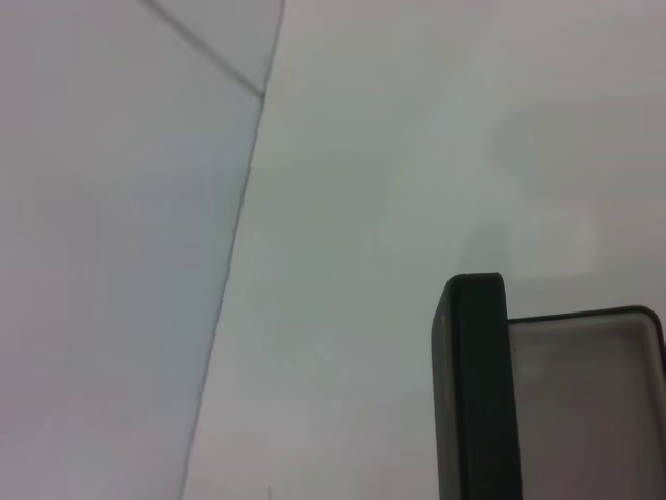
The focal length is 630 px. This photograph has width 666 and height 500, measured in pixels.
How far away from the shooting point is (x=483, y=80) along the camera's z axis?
37.3cm

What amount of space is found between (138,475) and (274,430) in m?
0.080

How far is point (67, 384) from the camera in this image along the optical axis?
13.11 inches

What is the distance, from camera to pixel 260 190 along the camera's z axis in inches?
17.71

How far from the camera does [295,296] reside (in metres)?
0.399

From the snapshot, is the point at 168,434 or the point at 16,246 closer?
the point at 16,246

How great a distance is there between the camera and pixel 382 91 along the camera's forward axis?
416 mm

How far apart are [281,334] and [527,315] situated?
153mm

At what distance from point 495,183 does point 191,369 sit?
216 millimetres

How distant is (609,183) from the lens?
1.017 ft

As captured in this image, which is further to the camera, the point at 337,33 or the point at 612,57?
the point at 337,33

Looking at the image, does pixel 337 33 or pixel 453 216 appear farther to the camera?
pixel 337 33

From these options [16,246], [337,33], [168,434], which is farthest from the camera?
[337,33]

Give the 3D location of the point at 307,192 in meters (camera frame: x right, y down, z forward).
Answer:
(-0.012, -0.041, 0.424)

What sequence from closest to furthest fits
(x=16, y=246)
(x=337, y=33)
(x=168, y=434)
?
(x=16, y=246) < (x=168, y=434) < (x=337, y=33)

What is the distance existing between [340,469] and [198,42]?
0.912 feet

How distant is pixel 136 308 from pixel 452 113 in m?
0.218

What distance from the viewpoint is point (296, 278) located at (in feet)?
1.326

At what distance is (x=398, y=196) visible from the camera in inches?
14.95

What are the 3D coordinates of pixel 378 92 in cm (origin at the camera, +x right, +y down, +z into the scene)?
(3.4, -10.6, 41.7)

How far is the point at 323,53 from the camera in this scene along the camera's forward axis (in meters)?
0.462

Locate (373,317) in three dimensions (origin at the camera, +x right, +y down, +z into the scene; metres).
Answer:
(0.027, 0.037, 0.361)

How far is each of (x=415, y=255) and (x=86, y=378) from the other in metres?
0.191
